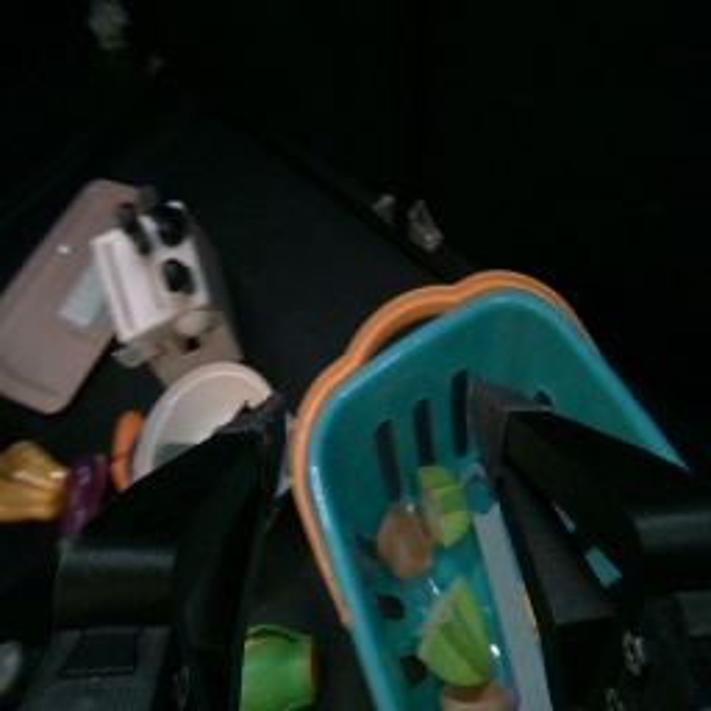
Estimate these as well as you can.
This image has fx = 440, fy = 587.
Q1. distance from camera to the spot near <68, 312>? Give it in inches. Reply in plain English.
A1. The camera sees the spot near <68, 312> at a depth of 19.0 in.

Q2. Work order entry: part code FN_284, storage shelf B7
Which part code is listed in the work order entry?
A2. The part code listed is FN_284.

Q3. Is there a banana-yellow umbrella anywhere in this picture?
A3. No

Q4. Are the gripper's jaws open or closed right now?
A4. Open

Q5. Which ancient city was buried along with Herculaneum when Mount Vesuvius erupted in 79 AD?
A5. Pompeii was buried along with Herculaneum in that eruption.

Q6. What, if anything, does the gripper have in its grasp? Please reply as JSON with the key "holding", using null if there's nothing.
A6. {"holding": null}

